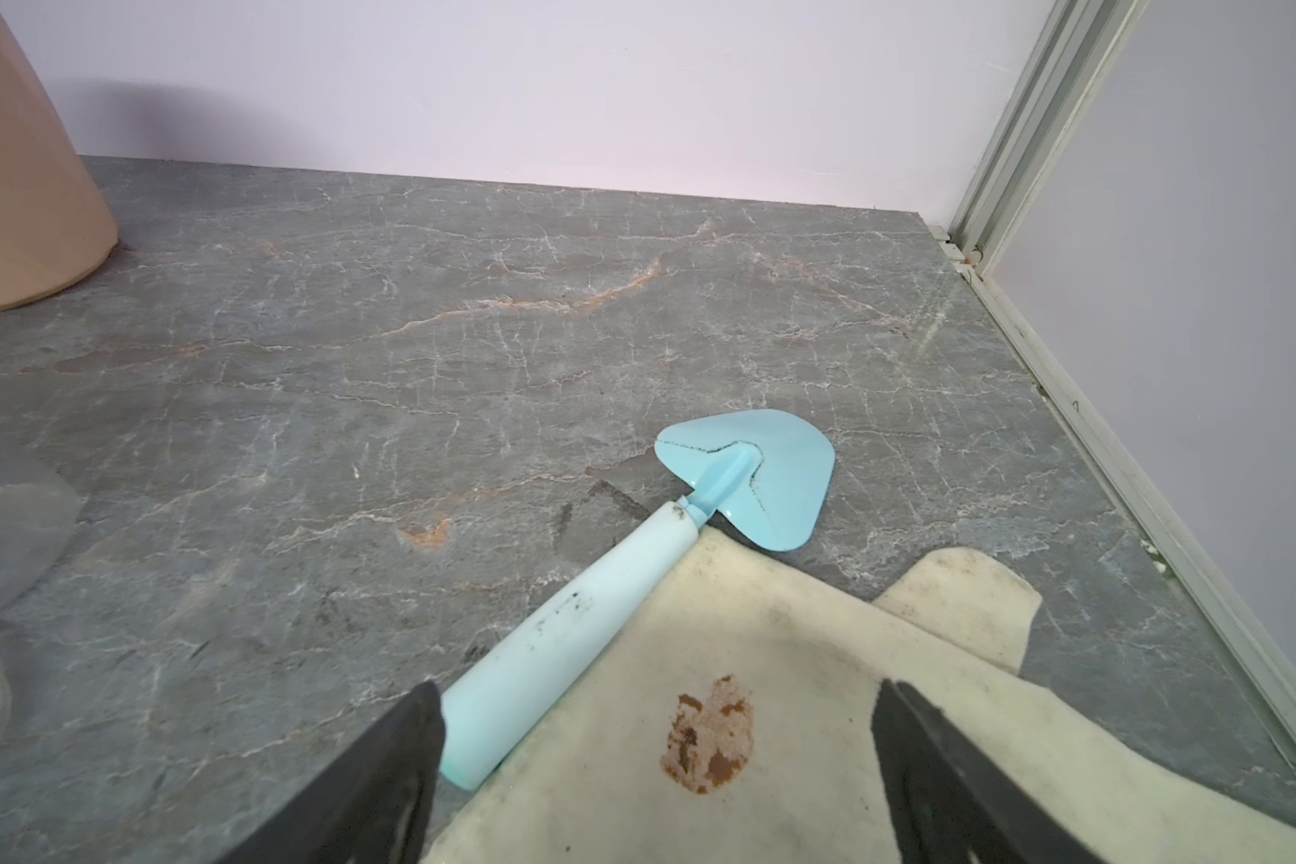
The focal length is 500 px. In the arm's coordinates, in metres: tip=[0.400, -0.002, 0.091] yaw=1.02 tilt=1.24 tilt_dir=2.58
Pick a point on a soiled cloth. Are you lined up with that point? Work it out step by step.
Soiled cloth: at (750, 656)
Where the gripper would land if lowered straight down: (651, 798)
Error right in the image ≈ 0.033 m
Error up in the image ≈ 0.037 m
Image right, in the arm's axes = (cos(yaw), sin(yaw)) = (cos(1.02), sin(1.02)) = (0.523, 0.852)
Image up, in the arm's axes = (-sin(yaw), cos(yaw)) = (-0.852, 0.523)
Move = error right × image right + error up × image up = 0.033 × (0.523, 0.852) + 0.037 × (-0.852, 0.523) = (-0.014, 0.047) m
New position = tip + move = (0.400, -0.002) + (-0.014, 0.047) = (0.386, 0.045) m
Distance to move = √((-0.014)² + 0.047²) = 0.049 m
Lined up (within 0.02 m)? 0.049 ≥ 0.02, so no
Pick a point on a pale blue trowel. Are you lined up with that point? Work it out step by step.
Pale blue trowel: at (754, 461)
Where the gripper would land if lowered straight down: (651, 798)
Error right in the image ≈ 0.041 m
Error up in the image ≈ 0.106 m
Image right, in the arm's axes = (cos(yaw), sin(yaw)) = (cos(1.02), sin(1.02)) = (0.523, 0.852)
Image up, in the arm's axes = (-sin(yaw), cos(yaw)) = (-0.852, 0.523)
Move = error right × image right + error up × image up = 0.041 × (0.523, 0.852) + 0.106 × (-0.852, 0.523) = (-0.069, 0.090) m
New position = tip + move = (0.400, -0.002) + (-0.069, 0.090) = (0.331, 0.088) m
Distance to move = √((-0.069)² + 0.090²) = 0.113 m
Lined up (within 0.02 m)? 0.113 ≥ 0.02, so no
